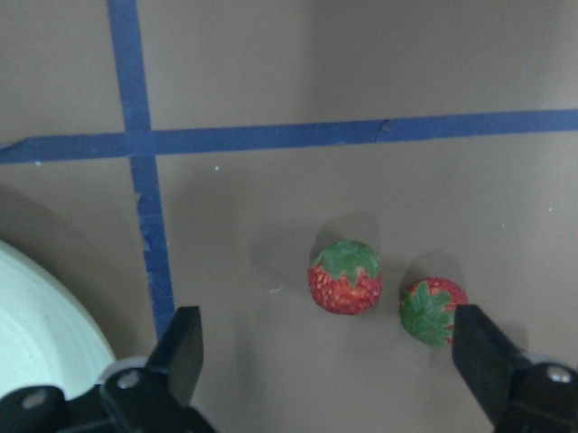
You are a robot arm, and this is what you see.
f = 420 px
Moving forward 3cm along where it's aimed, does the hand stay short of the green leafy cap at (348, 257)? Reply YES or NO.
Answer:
NO
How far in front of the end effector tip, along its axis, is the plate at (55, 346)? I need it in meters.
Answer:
0.01m
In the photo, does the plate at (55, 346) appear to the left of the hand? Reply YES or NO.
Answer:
YES
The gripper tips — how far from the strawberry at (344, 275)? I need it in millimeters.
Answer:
20mm
